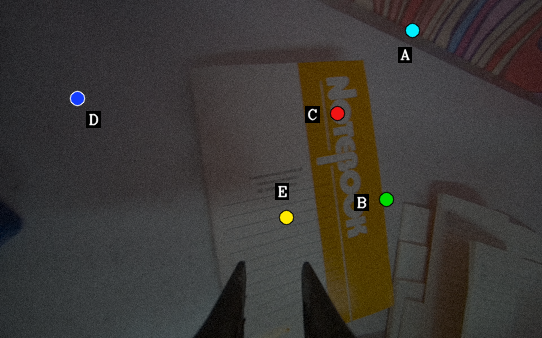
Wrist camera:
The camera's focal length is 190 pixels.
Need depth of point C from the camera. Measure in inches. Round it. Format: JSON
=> {"answer_in": 6}
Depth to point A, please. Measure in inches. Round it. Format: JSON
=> {"answer_in": 10}
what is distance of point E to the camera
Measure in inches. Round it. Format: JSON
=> {"answer_in": 6}
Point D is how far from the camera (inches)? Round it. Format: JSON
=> {"answer_in": 4}
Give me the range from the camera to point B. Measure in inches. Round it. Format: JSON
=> {"answer_in": 8}
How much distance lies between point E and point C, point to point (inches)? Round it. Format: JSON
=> {"answer_in": 4}
